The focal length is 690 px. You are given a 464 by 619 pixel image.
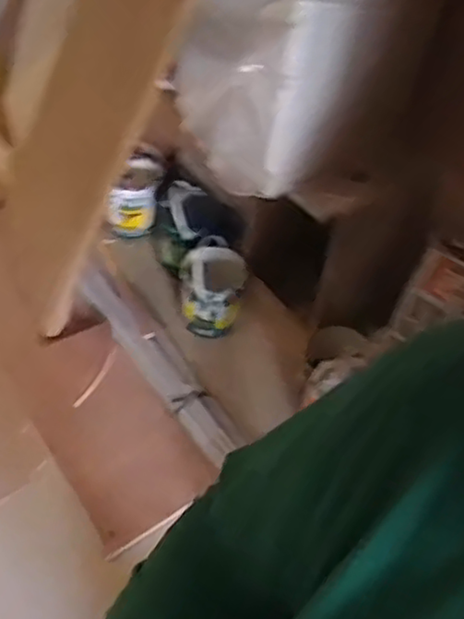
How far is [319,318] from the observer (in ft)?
6.15

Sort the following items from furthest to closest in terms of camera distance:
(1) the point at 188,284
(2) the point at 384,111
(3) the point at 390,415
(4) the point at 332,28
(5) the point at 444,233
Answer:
(1) the point at 188,284, (5) the point at 444,233, (2) the point at 384,111, (4) the point at 332,28, (3) the point at 390,415

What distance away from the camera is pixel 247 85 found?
1.20 meters

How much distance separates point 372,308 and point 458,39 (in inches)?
33.81

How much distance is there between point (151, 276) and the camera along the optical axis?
186.2 centimetres

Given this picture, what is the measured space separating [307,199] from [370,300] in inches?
19.51

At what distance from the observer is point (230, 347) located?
5.991 ft

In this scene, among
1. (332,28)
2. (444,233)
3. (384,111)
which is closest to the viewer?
(332,28)

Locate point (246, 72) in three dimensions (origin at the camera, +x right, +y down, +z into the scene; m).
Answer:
(0.025, -0.409, 1.178)

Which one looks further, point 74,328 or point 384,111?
point 74,328

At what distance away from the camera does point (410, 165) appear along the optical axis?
1413 mm

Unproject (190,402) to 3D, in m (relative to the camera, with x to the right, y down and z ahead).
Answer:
(-0.102, 0.228, 1.688)

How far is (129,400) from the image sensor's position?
174.0 centimetres

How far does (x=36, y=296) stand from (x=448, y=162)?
109.0 cm

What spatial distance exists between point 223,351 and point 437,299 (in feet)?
1.99

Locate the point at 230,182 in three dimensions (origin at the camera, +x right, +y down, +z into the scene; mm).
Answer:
(-4, -273, 1468)

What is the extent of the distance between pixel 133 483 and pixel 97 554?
182mm

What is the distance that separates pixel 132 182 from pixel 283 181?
705mm

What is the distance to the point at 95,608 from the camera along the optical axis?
1437 mm

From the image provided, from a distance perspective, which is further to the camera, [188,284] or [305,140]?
[188,284]

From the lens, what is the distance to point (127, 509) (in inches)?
62.50

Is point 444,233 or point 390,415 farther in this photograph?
point 444,233

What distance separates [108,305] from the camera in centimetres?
182.2
